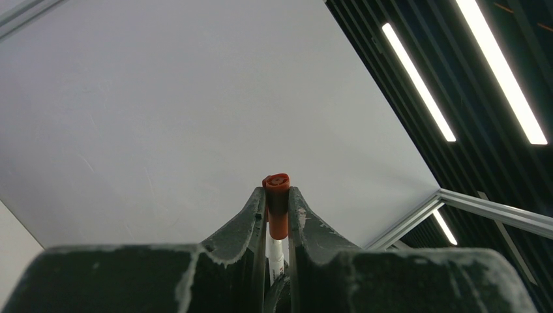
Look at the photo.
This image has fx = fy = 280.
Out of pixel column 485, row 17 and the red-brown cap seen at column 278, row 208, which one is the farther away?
Of pixel column 485, row 17 and the red-brown cap seen at column 278, row 208, the more distant from the viewpoint is pixel column 485, row 17.
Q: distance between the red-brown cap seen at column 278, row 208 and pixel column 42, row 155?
A straight line from the red-brown cap seen at column 278, row 208 to pixel column 42, row 155 would be 31.8in long.
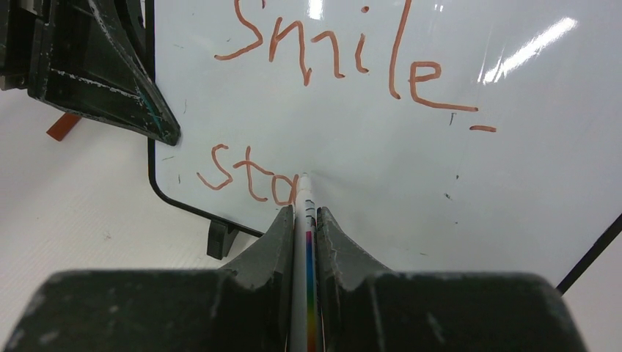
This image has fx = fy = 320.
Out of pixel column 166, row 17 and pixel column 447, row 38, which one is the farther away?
Of pixel column 166, row 17 and pixel column 447, row 38, the more distant from the viewpoint is pixel column 166, row 17.
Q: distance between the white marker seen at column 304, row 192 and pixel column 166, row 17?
A straight line from the white marker seen at column 304, row 192 to pixel column 166, row 17 would be 5.4in long.
